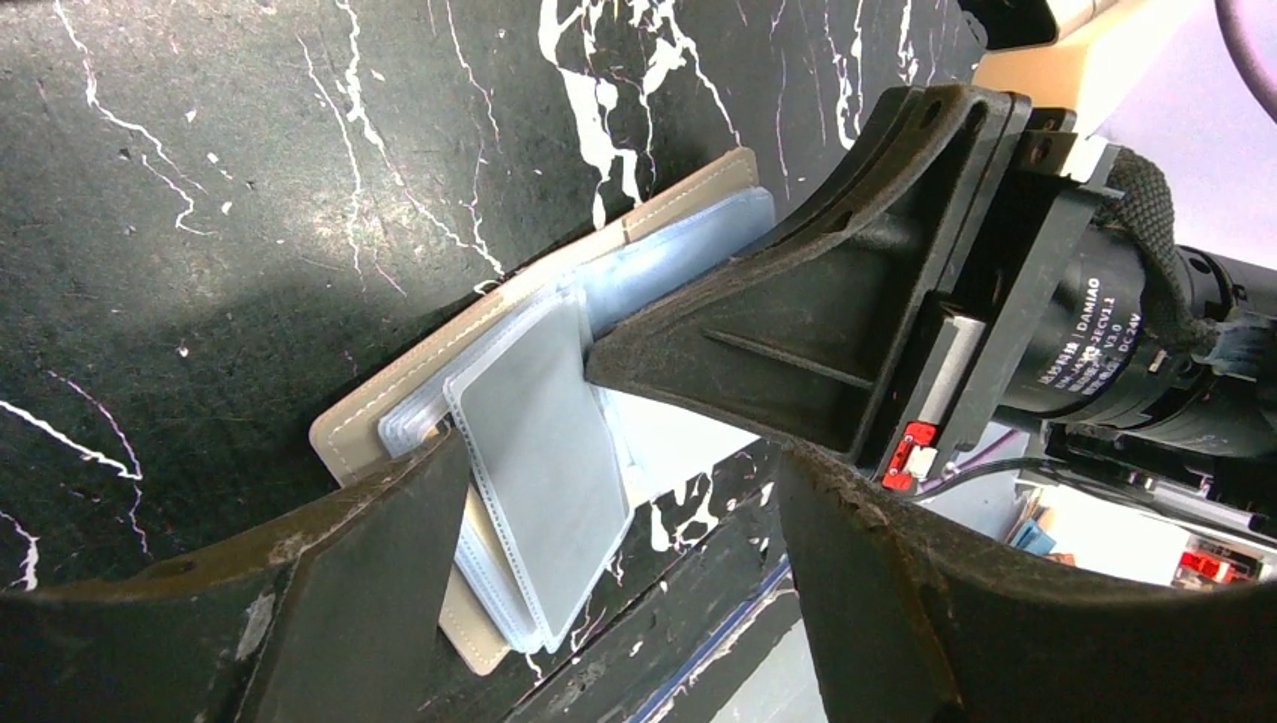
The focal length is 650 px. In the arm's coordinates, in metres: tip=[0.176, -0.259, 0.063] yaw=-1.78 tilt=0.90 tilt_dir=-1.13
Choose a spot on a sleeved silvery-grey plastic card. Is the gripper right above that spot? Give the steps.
Sleeved silvery-grey plastic card: pixel (520, 395)
Where the gripper would land: (529, 401)
Error right in the image ~ -0.003 m
Error up in the image ~ 0.003 m
Image right, in the arm's axes = (cos(yaw), sin(yaw)) = (cos(-1.78), sin(-1.78)) = (-0.208, -0.978)
Image up, in the arm's axes = (-sin(yaw), cos(yaw)) = (0.978, -0.208)
Move = error right * image right + error up * image up = -0.003 * (-0.208, -0.978) + 0.003 * (0.978, -0.208) = (0.004, 0.002) m
Goal = tip + move = (0.176, -0.259) + (0.004, 0.002) = (0.180, -0.257) m
Distance to move = sqrt(0.004**2 + 0.002**2) = 0.004 m
Lined up (within 0.02 m)? 0.004 < 0.02, so yes
